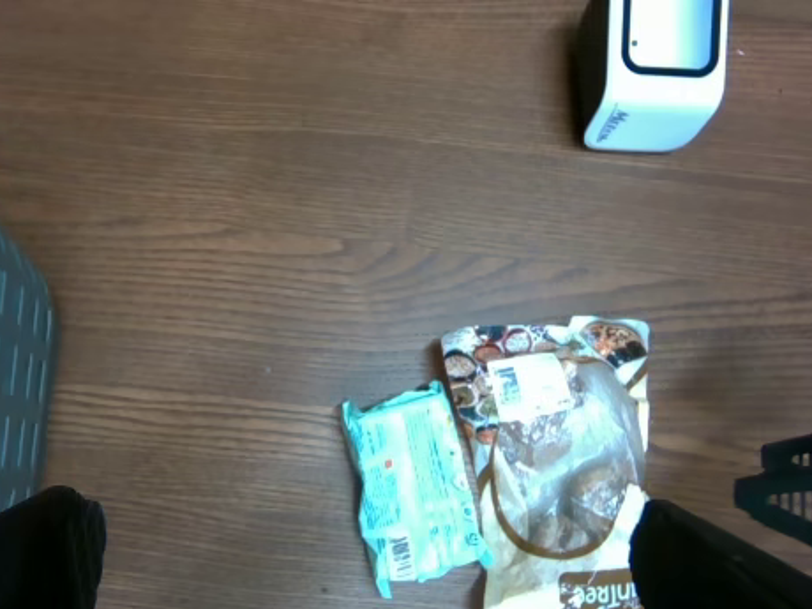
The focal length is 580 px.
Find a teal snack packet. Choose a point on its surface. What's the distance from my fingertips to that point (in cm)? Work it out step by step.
Where the fingertips would meet: pixel (355, 523), depth ≈ 9.5 cm
Teal snack packet: pixel (419, 526), depth ≈ 36.0 cm
Forward = object depth − fingertip depth = 36.0 − 9.5 = 26.5 cm
Right of the fingertips ≈ 3.7 cm
Down from the fingertips ≈ 9.6 cm
Total distance = √(forward² + right² + down²) = √(26.5² + 3.7² + 9.6²) = 28.4 cm
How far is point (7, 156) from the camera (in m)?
0.42
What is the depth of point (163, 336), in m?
0.40
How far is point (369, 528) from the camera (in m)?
0.36
